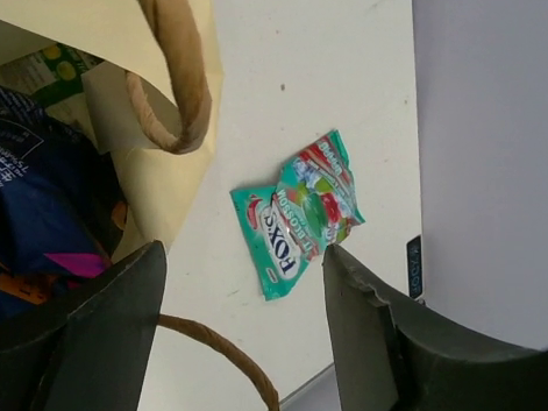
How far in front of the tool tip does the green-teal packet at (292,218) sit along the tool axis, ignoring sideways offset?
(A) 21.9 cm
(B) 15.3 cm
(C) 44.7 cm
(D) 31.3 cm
(A)
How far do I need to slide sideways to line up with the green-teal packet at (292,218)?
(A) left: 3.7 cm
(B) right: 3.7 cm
(B)
